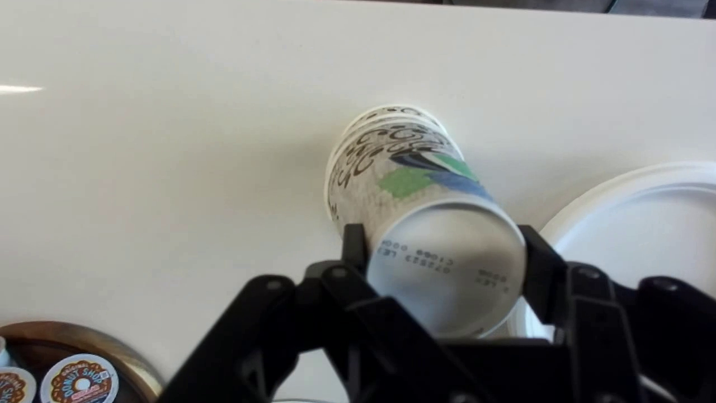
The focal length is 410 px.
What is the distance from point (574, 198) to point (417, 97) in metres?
0.144

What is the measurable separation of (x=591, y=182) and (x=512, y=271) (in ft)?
0.653

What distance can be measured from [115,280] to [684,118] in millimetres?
451

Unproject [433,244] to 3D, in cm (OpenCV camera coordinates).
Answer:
(2.6, 1.5, 14.7)

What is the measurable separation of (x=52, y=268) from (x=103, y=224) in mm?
64

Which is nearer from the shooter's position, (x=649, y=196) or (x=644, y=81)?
(x=644, y=81)

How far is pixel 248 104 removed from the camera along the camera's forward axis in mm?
290

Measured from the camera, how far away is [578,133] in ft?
0.965

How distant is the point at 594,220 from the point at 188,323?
13.41 inches

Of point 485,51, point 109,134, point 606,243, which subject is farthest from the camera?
point 606,243

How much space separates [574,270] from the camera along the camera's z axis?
123mm

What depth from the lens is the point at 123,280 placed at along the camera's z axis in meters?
0.339

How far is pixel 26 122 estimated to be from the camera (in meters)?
0.296

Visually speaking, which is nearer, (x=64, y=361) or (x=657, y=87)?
(x=657, y=87)

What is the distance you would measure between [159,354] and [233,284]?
0.102m

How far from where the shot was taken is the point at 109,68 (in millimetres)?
283

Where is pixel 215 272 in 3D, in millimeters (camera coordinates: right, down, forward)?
(-119, 56, 336)

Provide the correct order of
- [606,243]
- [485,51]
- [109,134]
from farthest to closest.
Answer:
[606,243]
[109,134]
[485,51]

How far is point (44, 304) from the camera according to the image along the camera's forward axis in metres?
0.347

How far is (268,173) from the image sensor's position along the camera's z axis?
307 millimetres

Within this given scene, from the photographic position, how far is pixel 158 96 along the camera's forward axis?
28.9cm

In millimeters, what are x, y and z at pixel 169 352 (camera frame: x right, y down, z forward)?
(-170, 132, 363)
